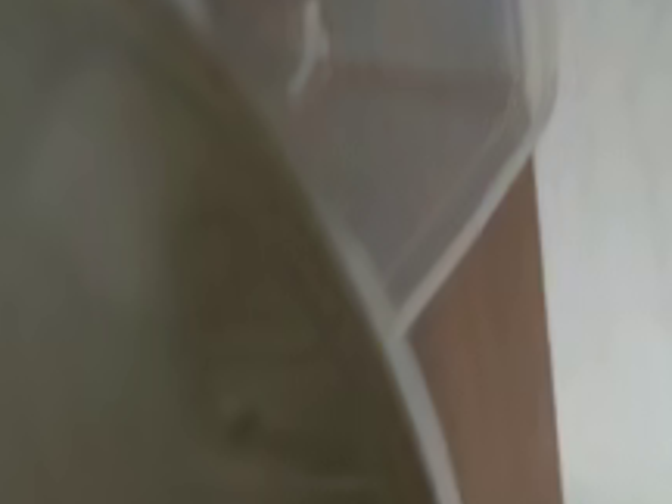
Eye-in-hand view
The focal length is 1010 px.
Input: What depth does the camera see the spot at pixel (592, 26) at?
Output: approx. 58.1 cm
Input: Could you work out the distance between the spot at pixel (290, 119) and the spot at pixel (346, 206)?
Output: approx. 6.3 cm
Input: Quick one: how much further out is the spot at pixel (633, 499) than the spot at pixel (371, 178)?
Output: approx. 43.1 cm
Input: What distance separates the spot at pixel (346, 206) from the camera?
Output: approx. 38.4 cm
